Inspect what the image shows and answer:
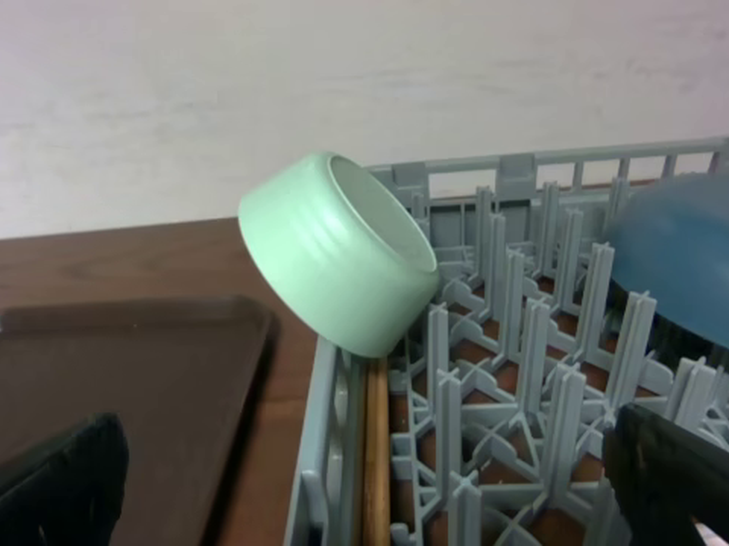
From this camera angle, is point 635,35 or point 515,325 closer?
point 515,325

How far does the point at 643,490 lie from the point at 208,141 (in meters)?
0.57

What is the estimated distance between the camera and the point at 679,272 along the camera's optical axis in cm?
27.4

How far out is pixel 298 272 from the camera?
0.21 metres

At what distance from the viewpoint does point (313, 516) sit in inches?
6.90

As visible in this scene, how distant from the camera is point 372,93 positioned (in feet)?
1.79

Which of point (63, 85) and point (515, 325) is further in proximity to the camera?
point (63, 85)

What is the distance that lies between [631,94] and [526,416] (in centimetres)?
43.4

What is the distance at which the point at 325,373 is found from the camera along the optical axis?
21.0 centimetres

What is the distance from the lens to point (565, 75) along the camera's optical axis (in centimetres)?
53.7

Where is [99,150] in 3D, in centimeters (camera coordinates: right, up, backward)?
(-31.4, 14.5, -57.6)

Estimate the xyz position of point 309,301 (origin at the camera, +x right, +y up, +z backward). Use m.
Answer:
(-0.024, -0.012, -0.215)

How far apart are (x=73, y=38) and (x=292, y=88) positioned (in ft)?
0.77

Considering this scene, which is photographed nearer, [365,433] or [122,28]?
[365,433]

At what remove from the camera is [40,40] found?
0.52 metres

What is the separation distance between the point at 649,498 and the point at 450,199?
0.38 metres

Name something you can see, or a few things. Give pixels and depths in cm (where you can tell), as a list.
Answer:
- rack [515,379]
- green bowl [340,251]: 21.0 cm
- chopstick [375,455]: 25.8 cm

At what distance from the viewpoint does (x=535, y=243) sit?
44.2cm
